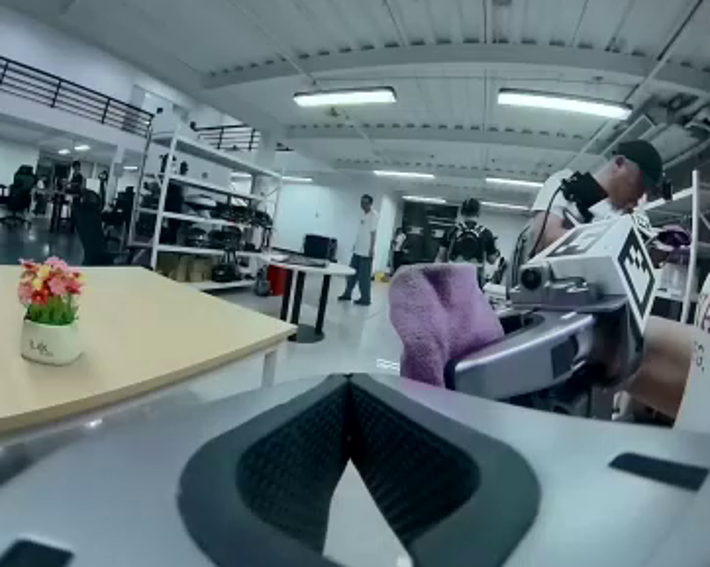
Need depth of the spot at <522, 375> from the camera. (Unit: centimetres)
=> 15.5 cm
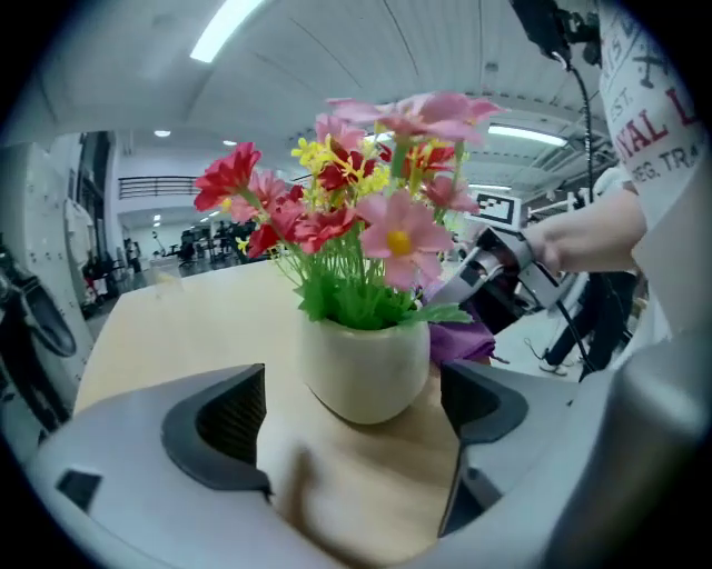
Need depth of the spot at <264, 150> from the camera. (Unit: centimetres)
=> 246.1 cm
